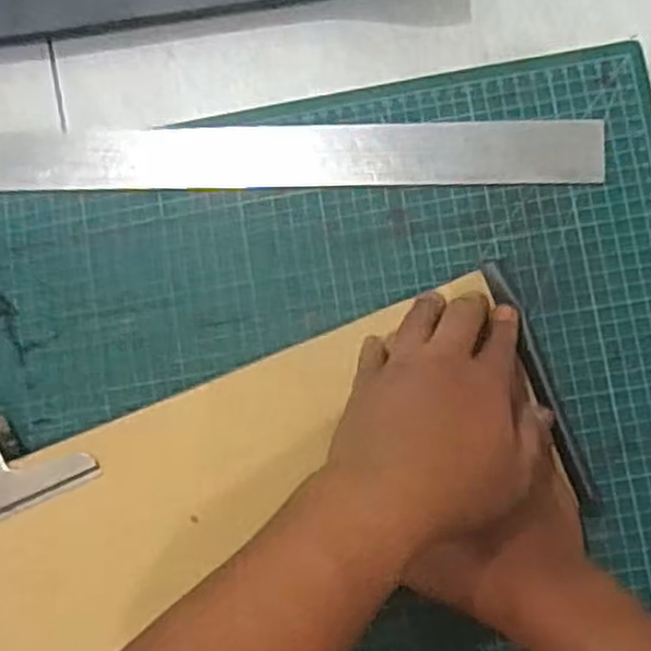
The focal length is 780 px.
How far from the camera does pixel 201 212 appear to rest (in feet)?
1.624

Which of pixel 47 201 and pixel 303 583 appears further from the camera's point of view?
pixel 47 201

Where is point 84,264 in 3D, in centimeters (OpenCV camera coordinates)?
(-15.2, -3.8, 50.2)

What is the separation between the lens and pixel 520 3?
0.485m

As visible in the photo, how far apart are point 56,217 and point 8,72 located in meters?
0.107

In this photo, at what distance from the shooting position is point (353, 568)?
28.5 cm

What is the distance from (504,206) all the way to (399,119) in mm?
85

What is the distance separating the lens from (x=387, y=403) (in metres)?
0.360

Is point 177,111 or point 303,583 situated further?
point 177,111

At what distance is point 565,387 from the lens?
0.451 meters

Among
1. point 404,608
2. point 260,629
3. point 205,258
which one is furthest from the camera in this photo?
point 205,258

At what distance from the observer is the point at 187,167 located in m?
0.501

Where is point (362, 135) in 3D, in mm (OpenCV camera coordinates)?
(24, -117, 485)

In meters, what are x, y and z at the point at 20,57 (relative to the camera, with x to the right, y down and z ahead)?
(-0.201, -0.177, 0.530)

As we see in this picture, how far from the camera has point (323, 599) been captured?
0.276m

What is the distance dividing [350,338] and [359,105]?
0.491 feet

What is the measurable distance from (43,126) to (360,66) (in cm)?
21.0

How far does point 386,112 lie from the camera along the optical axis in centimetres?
48.8

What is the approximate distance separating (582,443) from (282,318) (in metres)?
0.193

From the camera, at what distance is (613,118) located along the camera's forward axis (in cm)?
46.8

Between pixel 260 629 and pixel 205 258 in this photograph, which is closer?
pixel 260 629

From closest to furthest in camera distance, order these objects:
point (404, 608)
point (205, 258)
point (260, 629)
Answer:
point (260, 629) → point (404, 608) → point (205, 258)

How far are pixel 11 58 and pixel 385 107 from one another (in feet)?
0.827
